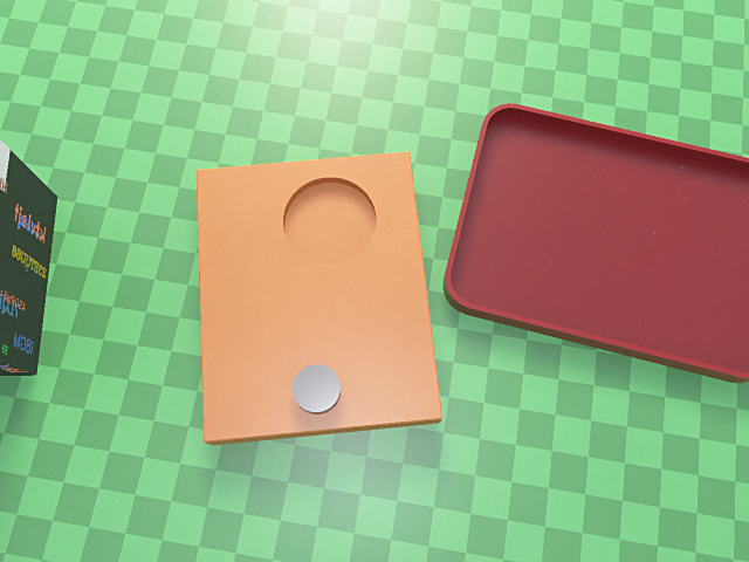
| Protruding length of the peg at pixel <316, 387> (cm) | 0.8 |
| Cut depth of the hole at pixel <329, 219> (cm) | 0.6 |
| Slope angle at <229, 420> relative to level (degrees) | 0 |
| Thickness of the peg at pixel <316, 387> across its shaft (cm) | 1.9 |
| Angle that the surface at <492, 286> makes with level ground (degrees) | 0 |
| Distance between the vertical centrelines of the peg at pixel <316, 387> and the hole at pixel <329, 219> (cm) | 7.4 |
